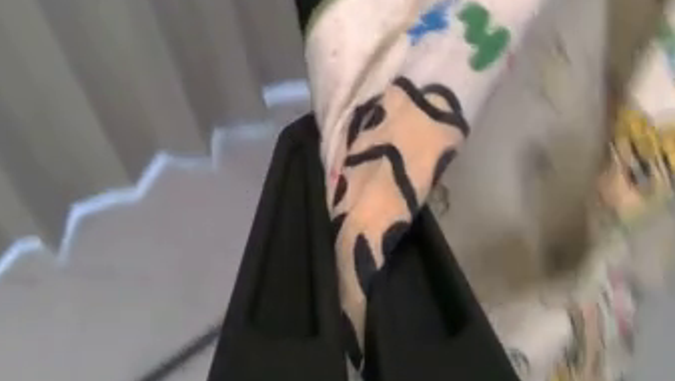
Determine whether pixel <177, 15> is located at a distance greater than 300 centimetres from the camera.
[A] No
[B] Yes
[A]
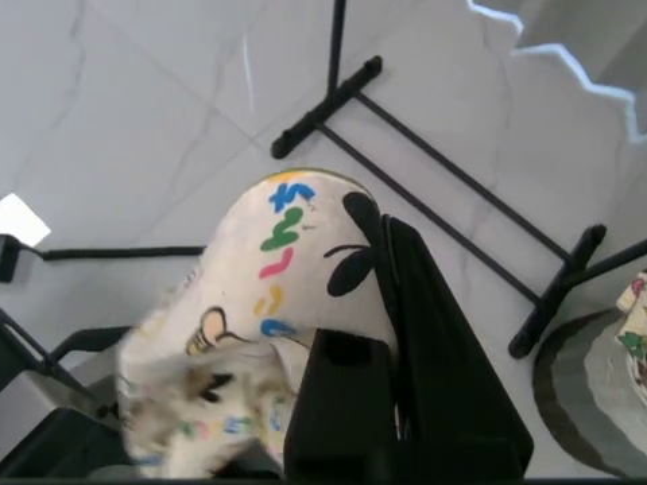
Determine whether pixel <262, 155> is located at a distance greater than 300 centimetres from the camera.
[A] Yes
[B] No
[B]
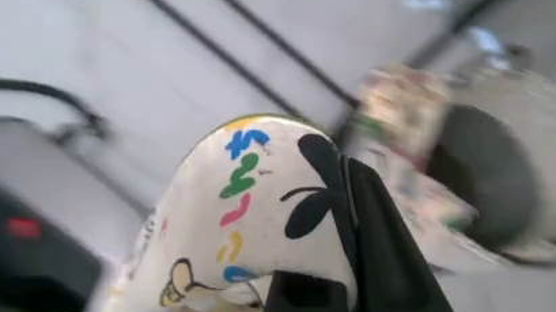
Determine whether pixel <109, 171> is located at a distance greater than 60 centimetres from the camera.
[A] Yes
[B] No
[A]
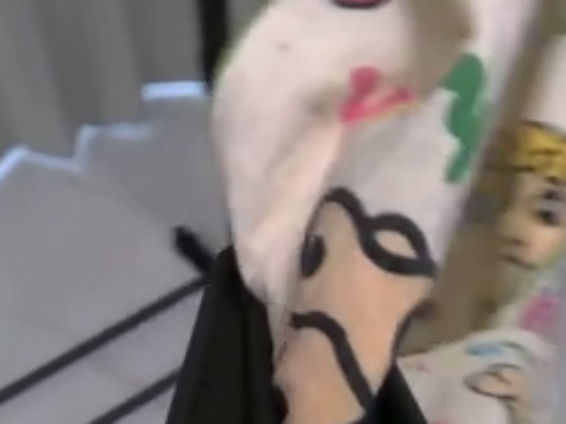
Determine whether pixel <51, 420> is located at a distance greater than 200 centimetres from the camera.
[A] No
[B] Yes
[A]
